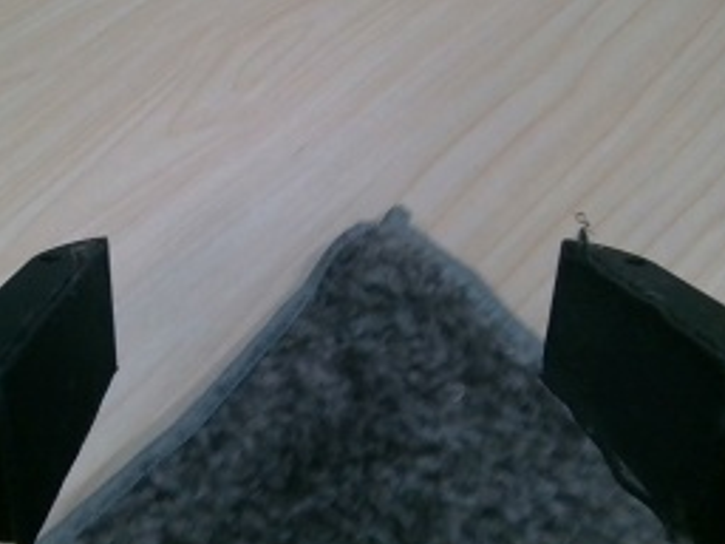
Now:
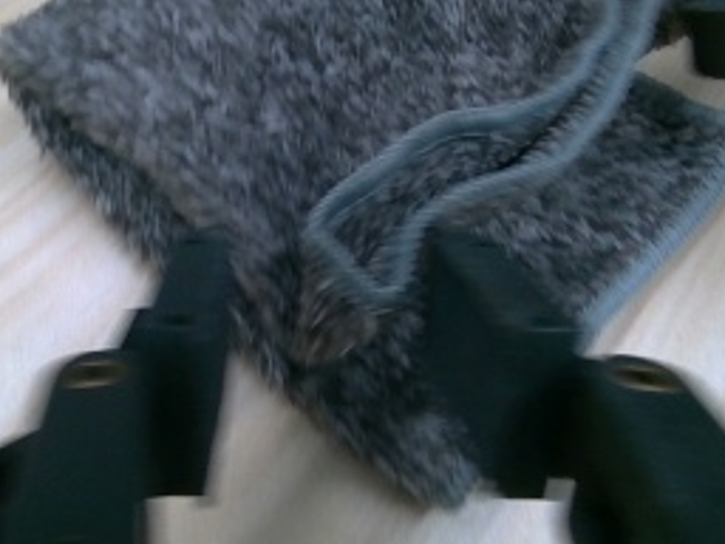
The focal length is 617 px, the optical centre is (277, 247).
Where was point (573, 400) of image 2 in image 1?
on the gripper
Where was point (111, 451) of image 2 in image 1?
on the gripper
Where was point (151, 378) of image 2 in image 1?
on the gripper
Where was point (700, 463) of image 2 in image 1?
on the gripper
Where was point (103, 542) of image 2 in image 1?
on the gripper
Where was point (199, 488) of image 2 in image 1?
on the gripper
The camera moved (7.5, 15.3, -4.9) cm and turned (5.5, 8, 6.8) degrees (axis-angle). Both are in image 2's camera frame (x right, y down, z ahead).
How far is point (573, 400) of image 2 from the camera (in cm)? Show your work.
Same point in image 1: it moves with the camera, so can't triangulate
Depth by eye ≈ 7.3 cm
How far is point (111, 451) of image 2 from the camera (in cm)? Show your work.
Same point in image 1: it moves with the camera, so can't triangulate
Depth by eye ≈ 5.9 cm
